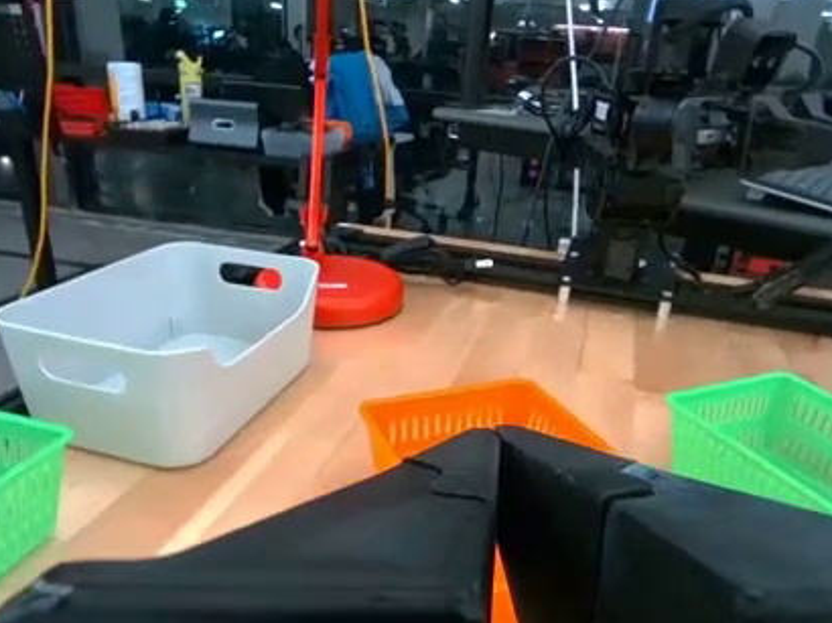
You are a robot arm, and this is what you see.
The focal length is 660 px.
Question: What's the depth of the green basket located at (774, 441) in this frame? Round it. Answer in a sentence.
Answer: The depth of the green basket located at (774, 441) is 45 cm.

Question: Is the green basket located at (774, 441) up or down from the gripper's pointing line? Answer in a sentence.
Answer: In the gripper's frame, pointing straight at the green basket located at (774, 441) requires the gripper to move down.

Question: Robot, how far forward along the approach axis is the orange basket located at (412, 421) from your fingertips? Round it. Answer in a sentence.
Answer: The orange basket located at (412, 421) lies ahead of the gripper tips, along the gripper axis, by 24 cm.

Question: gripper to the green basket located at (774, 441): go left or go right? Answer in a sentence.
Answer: In this image, the green basket located at (774, 441) sits on the gripper's right.

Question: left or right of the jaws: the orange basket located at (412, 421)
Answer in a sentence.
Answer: To center on the orange basket located at (412, 421), the arm must translate left.

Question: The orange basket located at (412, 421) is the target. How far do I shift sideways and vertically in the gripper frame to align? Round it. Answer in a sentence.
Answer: To center the orange basket located at (412, 421) on the tool axis, the gripper moves 2 cm to the left and 11 cm down.

